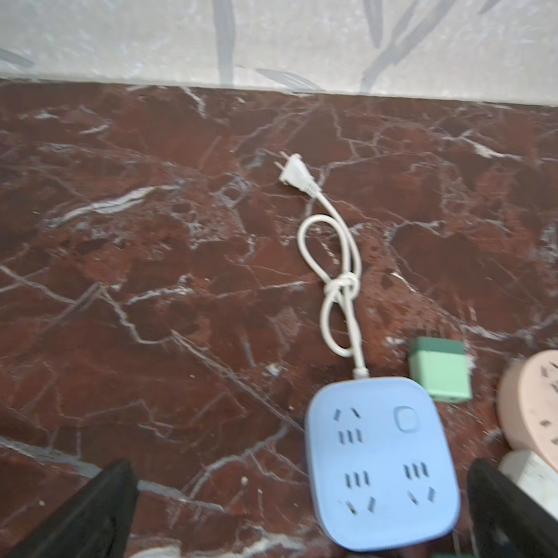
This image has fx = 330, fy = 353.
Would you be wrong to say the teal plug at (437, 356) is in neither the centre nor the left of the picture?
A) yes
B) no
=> B
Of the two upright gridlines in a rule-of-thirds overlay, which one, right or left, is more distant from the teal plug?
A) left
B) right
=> A
